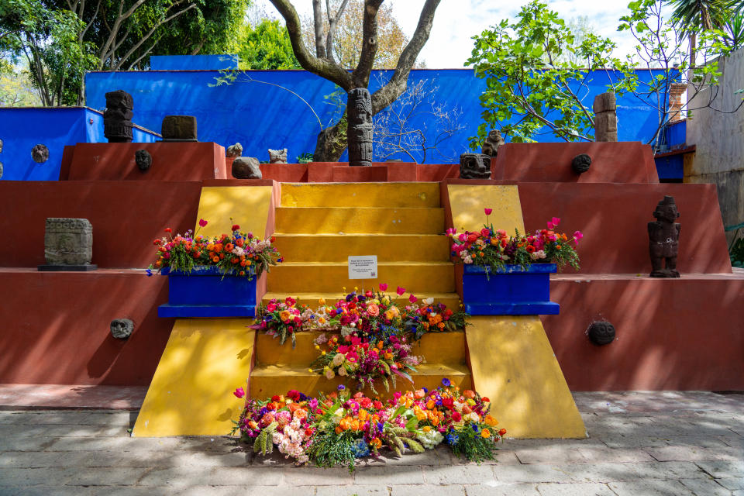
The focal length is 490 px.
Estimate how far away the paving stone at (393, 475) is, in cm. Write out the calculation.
Edge pixels: (353, 478), (423, 474)
True size ≈ 36.8 cm
Apparent size = √((423 - 353)² + (478 - 474)²) = 70 px
Distance = focal length × true size / apparent size = 490 × 36.8 / 70 = 257.6 cm
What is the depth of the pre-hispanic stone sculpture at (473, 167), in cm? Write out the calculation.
Edge pixels: (459, 166), (490, 166)
True size ≈ 29.2 cm
Apparent size = 490 - 459 = 31 px
Distance = focal length × true size / apparent size = 490 × 29.2 / 31 = 461.5 cm
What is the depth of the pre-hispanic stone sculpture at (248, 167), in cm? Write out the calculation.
Edge pixels: (231, 173), (261, 173)
True size ≈ 29.0 cm
Apparent size = 261 - 231 = 30 px
Distance = focal length × true size / apparent size = 490 × 29.0 / 30 = 473.7 cm
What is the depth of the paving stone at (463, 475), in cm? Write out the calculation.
Edge pixels: (423, 475), (494, 473)
True size ≈ 37.1 cm
Apparent size = √((494 - 423)² + (475 - 473)²) = 71 px
Distance = focal length × true size / apparent size = 490 × 37.1 / 71 = 256.0 cm
